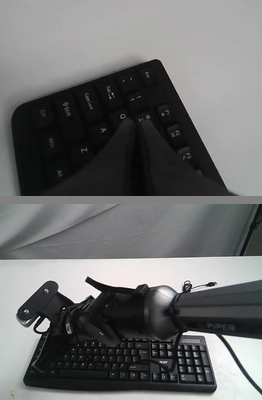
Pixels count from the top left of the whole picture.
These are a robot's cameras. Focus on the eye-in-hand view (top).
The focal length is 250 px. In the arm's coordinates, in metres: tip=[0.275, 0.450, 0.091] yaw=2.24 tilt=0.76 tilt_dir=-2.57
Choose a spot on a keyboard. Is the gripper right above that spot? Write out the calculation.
Keyboard: pixel (46, 121)
Spot straight below the gripper: (121, 167)
Error right in the image ≈ -0.063 m
Error up in the image ≈ 0.032 m
Image right, in the arm's axes = (cos(yaw), sin(yaw)) = (cos(2.24), sin(2.24)) = (-0.620, 0.784)
Image up, in the arm's axes = (-sin(yaw), cos(yaw)) = (-0.784, -0.620)
Move = error right × image right + error up × image up = -0.063 × (-0.620, 0.784) + 0.032 × (-0.784, -0.620) = (0.014, -0.069) m
Goal = tip + move = (0.275, 0.450) + (0.014, -0.069) = (0.289, 0.381) m
Distance to move = √(0.014² + (-0.069)²) = 0.070 m
Lined up (within 0.02 m)? 0.070 ≥ 0.02, so no
